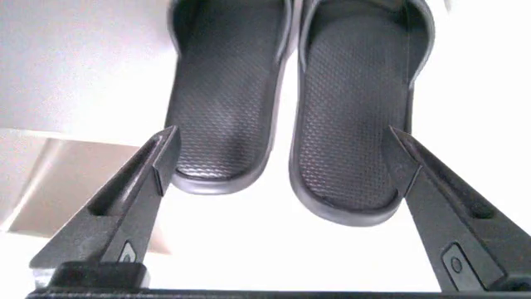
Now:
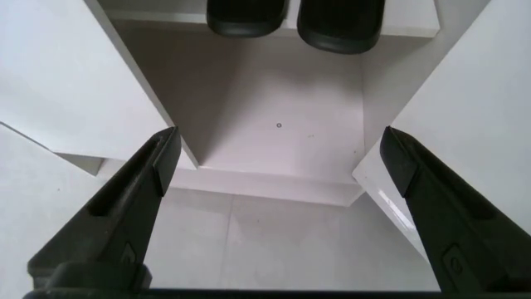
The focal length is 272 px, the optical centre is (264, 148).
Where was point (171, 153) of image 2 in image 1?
on the gripper
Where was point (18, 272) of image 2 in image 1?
out of view
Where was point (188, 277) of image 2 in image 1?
out of view
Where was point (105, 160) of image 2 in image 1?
hidden
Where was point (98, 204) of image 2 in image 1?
on the gripper
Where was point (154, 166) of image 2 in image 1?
on the gripper
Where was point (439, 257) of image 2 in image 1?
on the gripper
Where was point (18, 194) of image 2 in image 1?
out of view
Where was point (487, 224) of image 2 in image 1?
on the gripper
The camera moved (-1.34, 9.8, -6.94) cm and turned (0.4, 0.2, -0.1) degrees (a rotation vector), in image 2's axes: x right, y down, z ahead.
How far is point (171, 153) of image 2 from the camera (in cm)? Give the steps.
Match in image 1: it moves with the camera, so can't triangulate
Depth by eye ≈ 11.7 cm
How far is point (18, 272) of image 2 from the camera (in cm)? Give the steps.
Match in image 1: out of view, so can't triangulate
Depth by eye ≈ 46.0 cm
